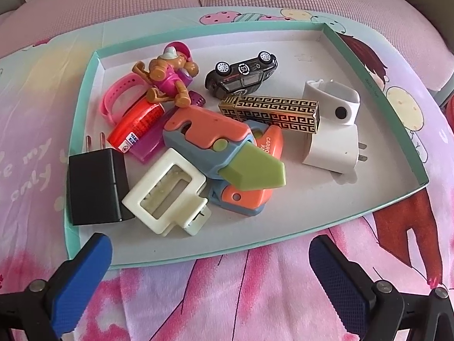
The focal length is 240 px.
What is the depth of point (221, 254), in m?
0.154
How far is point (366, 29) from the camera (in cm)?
30.1
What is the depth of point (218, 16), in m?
0.299
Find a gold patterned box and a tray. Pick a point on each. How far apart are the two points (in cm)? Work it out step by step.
Gold patterned box: at (297, 115), depth: about 15.5 cm
Tray: at (315, 200), depth: about 16.8 cm
Gap across the image: about 6.5 cm
Depth gap = 16.8 - 15.5 = 1.3 cm
Distance = sqrt(gap across the image^2 + depth gap^2) = sqrt(6.5^2 + 1.3^2) = 6.6 cm
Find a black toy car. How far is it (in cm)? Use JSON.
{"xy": [243, 78], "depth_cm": 19.6}
